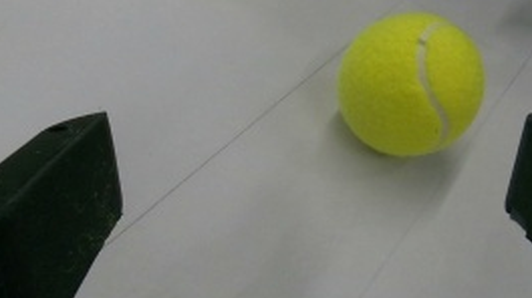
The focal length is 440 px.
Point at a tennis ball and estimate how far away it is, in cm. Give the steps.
Position in the image: (412, 75)
Edges: (339, 85), (482, 85)
Apparent span = 482 - 339 = 143 px
Actual span ~ 6.1 cm
Depth = focal length * actual span / apparent span = 440 * 6.1 / 143 = 18.8 cm
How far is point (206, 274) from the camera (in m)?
0.175
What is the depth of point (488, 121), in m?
0.252
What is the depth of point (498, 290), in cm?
19.2
